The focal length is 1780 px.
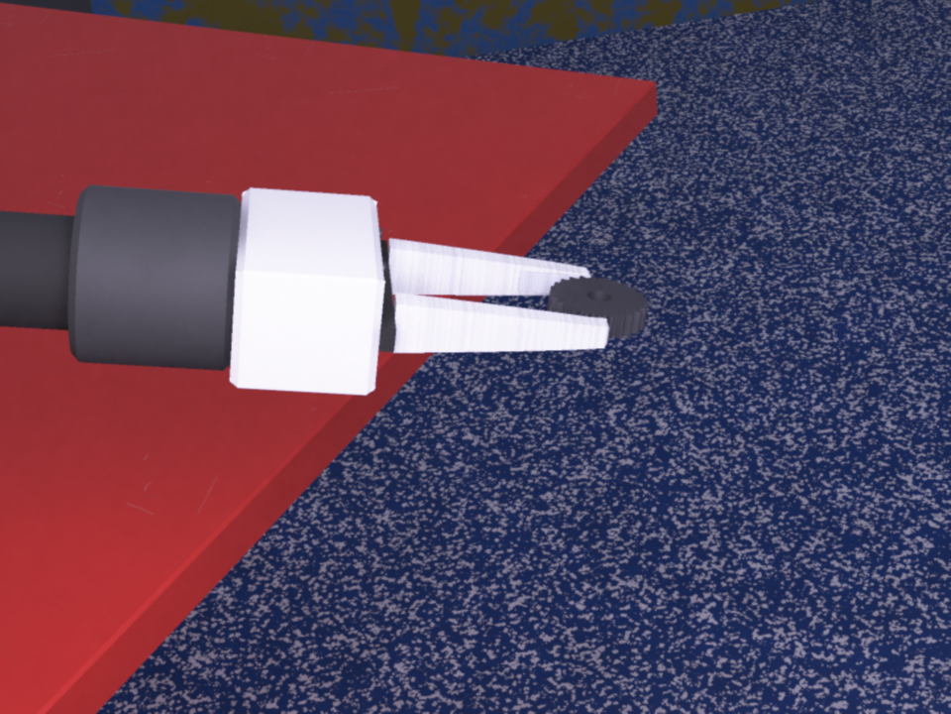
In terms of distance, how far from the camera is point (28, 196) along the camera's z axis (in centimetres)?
127.7

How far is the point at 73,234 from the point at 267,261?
74mm

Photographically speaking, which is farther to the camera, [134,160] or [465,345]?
[134,160]

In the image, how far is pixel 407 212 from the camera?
3.958 ft

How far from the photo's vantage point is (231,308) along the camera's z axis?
674 mm

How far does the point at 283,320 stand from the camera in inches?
26.24

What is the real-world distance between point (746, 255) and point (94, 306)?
6.692 feet

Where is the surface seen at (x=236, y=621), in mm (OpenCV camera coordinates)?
(-271, 299, 2011)

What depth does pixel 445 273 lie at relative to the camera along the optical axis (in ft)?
2.411

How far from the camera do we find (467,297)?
1.132 meters

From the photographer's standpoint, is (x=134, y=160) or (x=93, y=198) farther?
(x=134, y=160)

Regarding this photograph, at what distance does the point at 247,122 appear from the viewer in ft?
4.451

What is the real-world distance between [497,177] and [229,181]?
0.636 ft

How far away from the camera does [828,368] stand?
2.352m

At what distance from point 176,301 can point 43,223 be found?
6.3 cm

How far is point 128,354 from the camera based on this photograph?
0.683 m

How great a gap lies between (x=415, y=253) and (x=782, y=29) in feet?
9.029

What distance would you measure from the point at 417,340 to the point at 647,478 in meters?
1.516

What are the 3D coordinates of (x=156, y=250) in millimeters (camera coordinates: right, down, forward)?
(-120, -40, 668)

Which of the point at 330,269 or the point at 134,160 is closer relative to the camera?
the point at 330,269

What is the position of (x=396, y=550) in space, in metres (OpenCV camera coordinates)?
(-0.093, 0.229, 2.096)
